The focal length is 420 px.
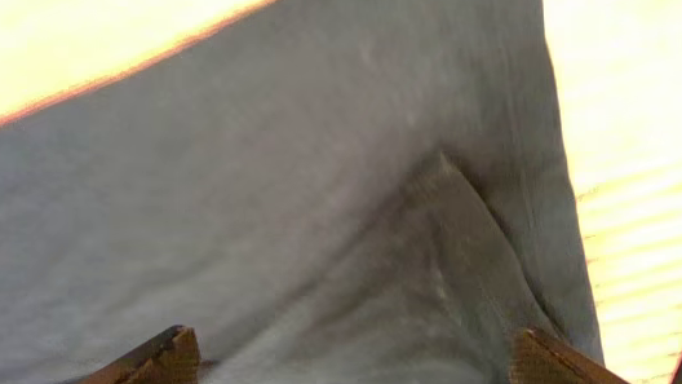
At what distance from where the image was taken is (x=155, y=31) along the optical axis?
0.739 feet

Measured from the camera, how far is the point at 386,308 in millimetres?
212

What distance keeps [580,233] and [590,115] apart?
0.173 ft

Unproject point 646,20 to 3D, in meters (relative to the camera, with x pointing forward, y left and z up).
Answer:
(0.171, -0.128, 0.072)

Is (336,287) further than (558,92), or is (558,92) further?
(336,287)

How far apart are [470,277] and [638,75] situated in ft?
0.375

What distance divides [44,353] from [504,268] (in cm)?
28.4

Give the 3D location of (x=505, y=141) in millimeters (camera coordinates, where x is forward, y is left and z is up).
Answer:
(190, -76, 23)

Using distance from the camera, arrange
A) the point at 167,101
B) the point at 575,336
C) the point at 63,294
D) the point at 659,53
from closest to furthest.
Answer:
the point at 659,53 < the point at 575,336 < the point at 167,101 < the point at 63,294

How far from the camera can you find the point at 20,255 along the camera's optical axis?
0.265m

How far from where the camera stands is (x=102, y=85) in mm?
237

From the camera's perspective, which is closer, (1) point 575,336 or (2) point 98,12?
(1) point 575,336

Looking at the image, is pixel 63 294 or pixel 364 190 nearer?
pixel 364 190

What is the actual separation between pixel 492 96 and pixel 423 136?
0.036 metres

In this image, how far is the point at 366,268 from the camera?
212 mm

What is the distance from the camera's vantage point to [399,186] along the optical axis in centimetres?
20.4

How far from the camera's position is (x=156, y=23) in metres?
0.224

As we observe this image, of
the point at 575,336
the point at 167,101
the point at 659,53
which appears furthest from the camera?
the point at 167,101

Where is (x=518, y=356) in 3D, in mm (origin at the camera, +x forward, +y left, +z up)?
(92, -40, -37)

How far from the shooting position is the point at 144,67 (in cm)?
22.9

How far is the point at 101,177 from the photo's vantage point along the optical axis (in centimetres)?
24.4

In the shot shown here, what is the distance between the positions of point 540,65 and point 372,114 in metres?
0.078

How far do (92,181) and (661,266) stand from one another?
297 mm
